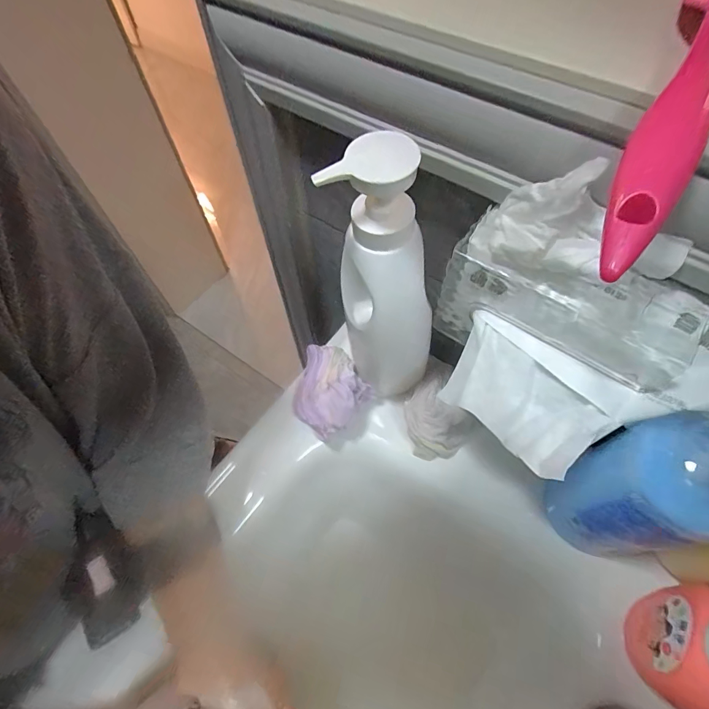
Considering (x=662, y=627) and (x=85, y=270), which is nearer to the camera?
(x=85, y=270)

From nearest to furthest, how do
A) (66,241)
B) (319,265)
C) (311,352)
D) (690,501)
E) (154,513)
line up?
1. (66,241)
2. (690,501)
3. (154,513)
4. (311,352)
5. (319,265)

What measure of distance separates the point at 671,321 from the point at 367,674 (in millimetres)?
490

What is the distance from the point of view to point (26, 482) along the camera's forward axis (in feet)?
0.832

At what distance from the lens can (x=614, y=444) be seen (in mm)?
321

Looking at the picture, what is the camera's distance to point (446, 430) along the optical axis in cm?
42.2

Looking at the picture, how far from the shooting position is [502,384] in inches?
12.39

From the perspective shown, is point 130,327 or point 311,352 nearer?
point 130,327

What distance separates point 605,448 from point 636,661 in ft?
0.570

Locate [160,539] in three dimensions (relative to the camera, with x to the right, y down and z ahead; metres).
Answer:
(-0.163, 0.156, 0.341)

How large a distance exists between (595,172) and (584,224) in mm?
42

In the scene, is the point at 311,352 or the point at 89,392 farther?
the point at 311,352

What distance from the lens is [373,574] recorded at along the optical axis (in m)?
0.515

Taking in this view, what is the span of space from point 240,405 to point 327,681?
3.393 feet

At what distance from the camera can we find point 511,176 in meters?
0.304

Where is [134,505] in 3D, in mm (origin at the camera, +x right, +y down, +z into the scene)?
(-181, 124, 334)

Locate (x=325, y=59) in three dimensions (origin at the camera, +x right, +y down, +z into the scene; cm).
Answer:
(-2.4, -24.5, 33.6)

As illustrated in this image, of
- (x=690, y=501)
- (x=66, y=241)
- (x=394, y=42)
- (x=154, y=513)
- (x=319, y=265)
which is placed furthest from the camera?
(x=319, y=265)

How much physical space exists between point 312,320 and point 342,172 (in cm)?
47.1

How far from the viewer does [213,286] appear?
5.580 ft

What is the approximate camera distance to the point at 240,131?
1.526 feet

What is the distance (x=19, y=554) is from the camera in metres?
0.278

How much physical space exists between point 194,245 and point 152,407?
4.999 feet
